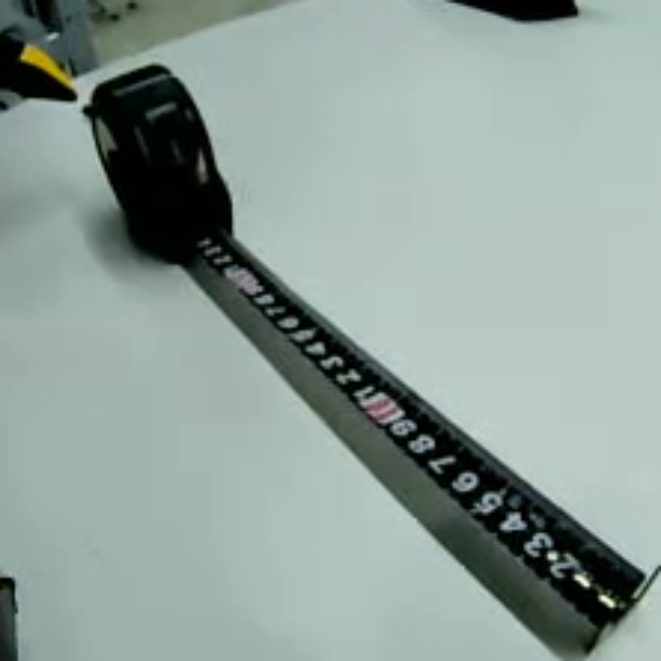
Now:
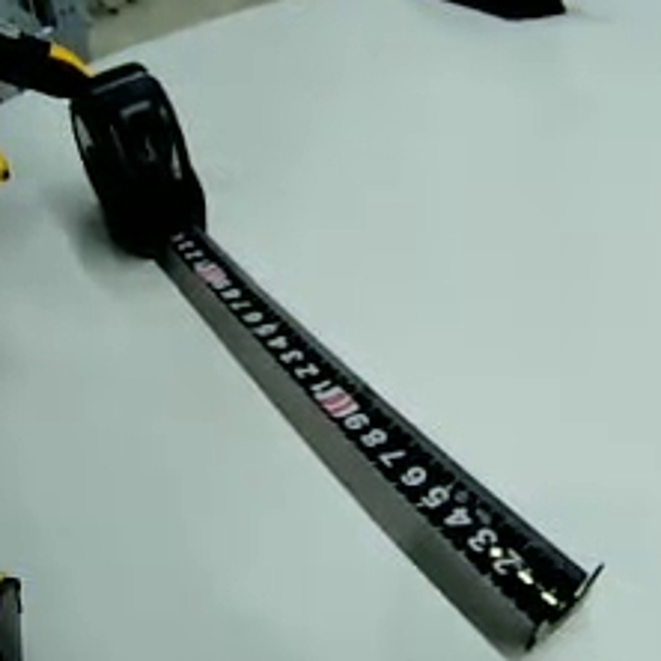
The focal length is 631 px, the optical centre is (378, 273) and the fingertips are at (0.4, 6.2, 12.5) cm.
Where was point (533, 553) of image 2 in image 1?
[590, 555]
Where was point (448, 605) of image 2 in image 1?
[501, 610]
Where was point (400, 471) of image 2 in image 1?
[451, 478]
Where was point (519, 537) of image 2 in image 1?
[575, 540]
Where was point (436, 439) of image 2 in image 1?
[484, 444]
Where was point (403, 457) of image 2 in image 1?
[453, 463]
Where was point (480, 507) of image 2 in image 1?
[534, 511]
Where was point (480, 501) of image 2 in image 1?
[534, 505]
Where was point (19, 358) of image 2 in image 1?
[35, 362]
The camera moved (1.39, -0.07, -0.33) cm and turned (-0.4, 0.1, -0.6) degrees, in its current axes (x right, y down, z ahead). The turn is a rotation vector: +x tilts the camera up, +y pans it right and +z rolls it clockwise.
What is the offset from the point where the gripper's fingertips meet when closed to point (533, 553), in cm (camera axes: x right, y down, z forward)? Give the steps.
Match in image 1: (590, 555)
Lens distortion: too large to triangulate
Estimated depth: about 16.0 cm
Right of the camera: about 4.3 cm
Down from the camera: about 7.8 cm
Offset = (right, down, depth) - fingertips = (4.3, 7.8, 16.0) - (0.4, 6.2, 12.5) = (3.9, 1.6, 3.5) cm
Is that point where the fingertips would close? no
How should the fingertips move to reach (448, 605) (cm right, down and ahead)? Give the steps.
Match in image 1: (501, 610)
Lens distortion: too large to triangulate
Estimated depth: about 16.2 cm
Right of the camera: about 2.0 cm
Down from the camera: about 9.5 cm
Offset = (right, down, depth) - fingertips = (2.0, 9.5, 16.2) - (0.4, 6.2, 12.5) = (1.6, 3.3, 3.7) cm
Is that point where the fingertips would close? no
